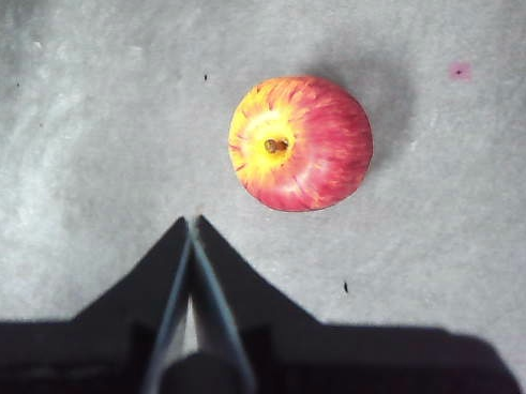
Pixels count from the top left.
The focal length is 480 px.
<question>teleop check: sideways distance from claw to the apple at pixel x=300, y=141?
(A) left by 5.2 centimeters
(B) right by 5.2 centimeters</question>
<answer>(B) right by 5.2 centimeters</answer>
